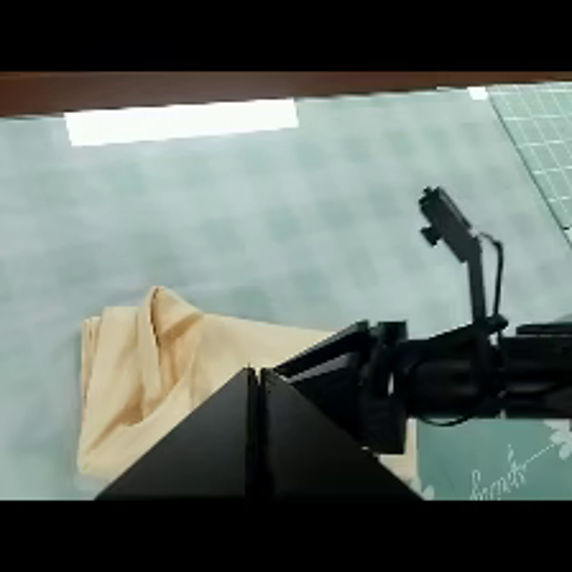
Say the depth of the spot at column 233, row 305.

Somewhere near 61.0 centimeters.

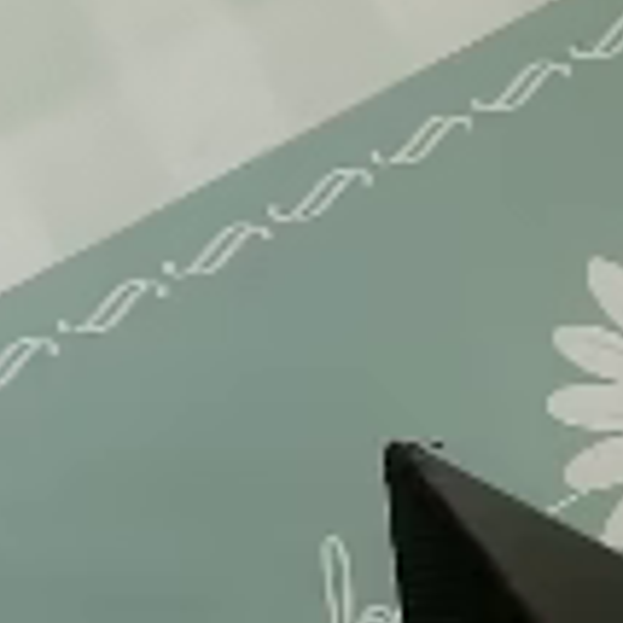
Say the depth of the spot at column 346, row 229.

Somewhere near 41.8 centimeters.

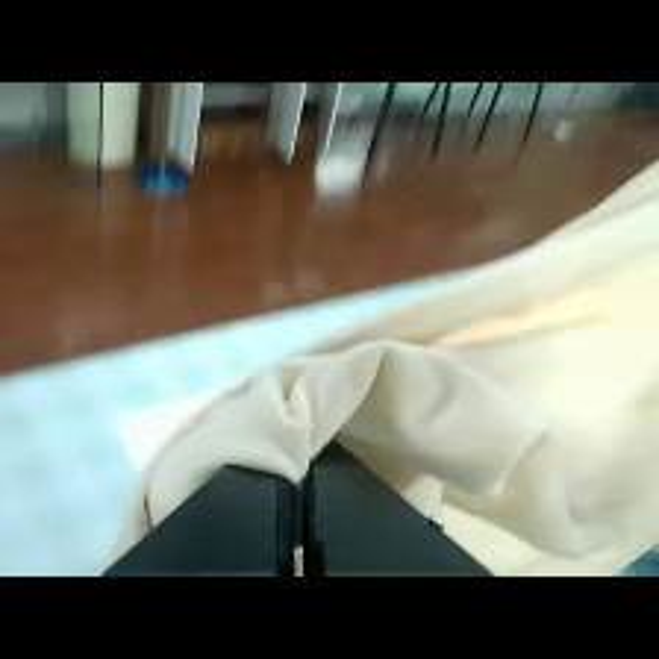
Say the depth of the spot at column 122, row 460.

Somewhere near 80.8 centimeters.

